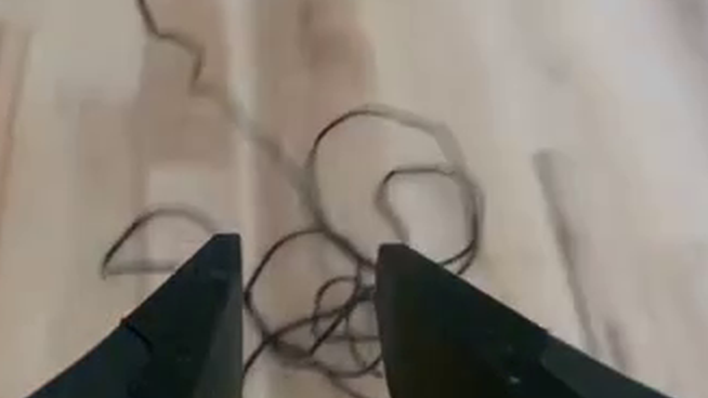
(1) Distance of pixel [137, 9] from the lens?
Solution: Roughly 34.8 cm
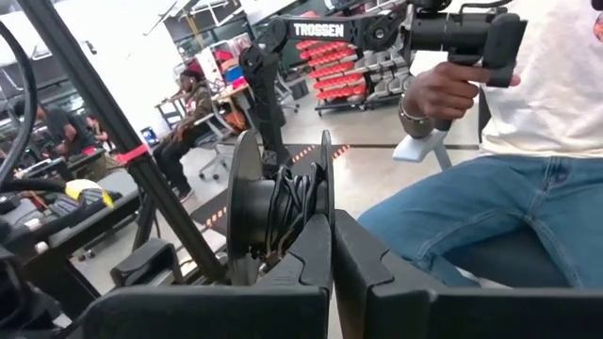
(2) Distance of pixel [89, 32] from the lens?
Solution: Roughly 433.7 cm
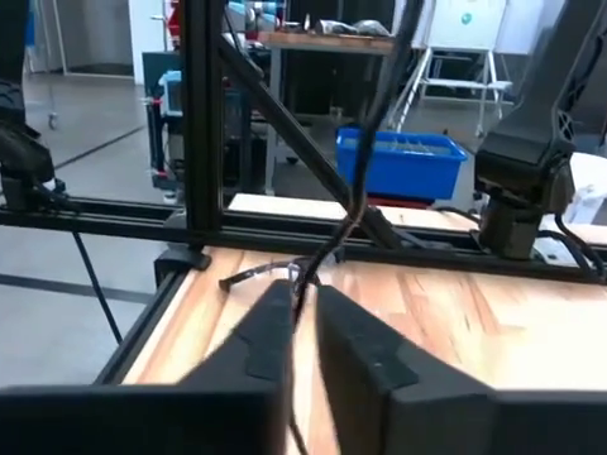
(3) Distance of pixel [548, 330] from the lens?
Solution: Roughly 40.0 cm
